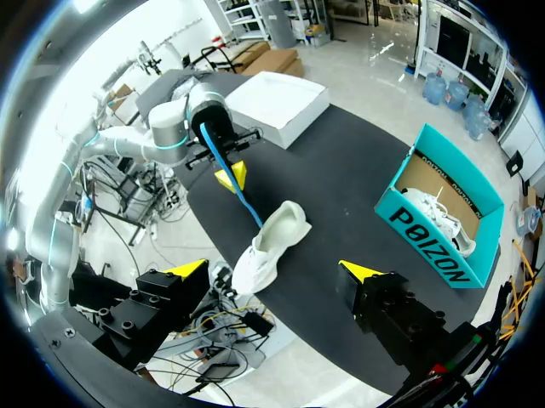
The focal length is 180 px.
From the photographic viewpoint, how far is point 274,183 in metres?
0.588

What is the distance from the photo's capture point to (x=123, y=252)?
1733 millimetres

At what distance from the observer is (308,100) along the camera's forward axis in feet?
2.200

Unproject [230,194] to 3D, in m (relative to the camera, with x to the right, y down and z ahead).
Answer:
(-0.153, -0.022, 0.620)

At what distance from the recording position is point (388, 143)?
1.721 feet

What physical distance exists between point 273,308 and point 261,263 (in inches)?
6.70

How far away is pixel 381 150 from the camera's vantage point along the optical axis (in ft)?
1.717

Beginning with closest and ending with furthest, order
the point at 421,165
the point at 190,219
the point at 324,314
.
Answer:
the point at 324,314 → the point at 421,165 → the point at 190,219

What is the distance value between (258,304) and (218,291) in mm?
295

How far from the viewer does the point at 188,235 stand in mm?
1520

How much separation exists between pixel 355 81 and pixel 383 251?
221.9cm

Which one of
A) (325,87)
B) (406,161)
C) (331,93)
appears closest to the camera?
(406,161)

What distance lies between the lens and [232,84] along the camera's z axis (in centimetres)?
93.8

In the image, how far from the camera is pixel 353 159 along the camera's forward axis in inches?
21.30

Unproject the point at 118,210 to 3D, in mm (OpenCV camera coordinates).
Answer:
(-2078, 134, 1751)

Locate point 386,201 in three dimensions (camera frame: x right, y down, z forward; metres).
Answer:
(0.272, 0.002, 0.378)

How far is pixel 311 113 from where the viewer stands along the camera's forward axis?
1.967ft

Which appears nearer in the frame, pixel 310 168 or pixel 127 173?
pixel 310 168

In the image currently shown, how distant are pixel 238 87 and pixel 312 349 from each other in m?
1.607

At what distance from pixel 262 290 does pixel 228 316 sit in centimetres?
80.9

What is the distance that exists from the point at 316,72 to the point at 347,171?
221.4 cm

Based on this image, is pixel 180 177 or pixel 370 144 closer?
pixel 370 144

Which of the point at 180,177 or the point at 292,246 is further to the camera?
the point at 180,177
